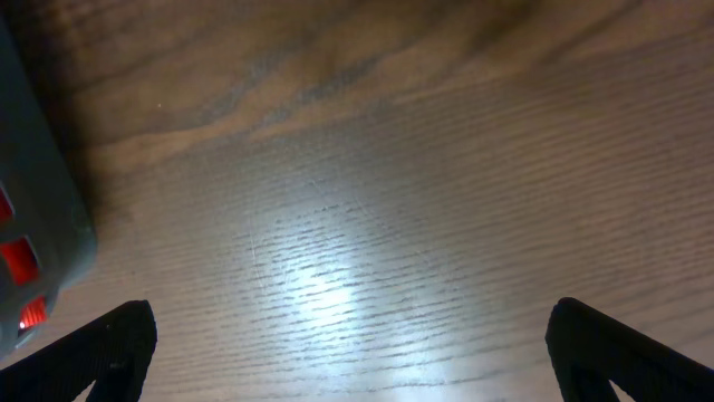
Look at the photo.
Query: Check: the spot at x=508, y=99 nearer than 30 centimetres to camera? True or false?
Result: True
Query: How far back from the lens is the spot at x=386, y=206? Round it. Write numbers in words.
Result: Nineteen centimetres
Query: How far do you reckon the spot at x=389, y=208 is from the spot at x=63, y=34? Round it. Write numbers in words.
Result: Nineteen centimetres
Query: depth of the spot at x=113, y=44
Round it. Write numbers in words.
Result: Eighteen centimetres
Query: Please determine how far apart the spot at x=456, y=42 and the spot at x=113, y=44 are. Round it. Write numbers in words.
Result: Seventeen centimetres
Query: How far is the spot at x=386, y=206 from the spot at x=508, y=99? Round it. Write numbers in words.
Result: Eight centimetres
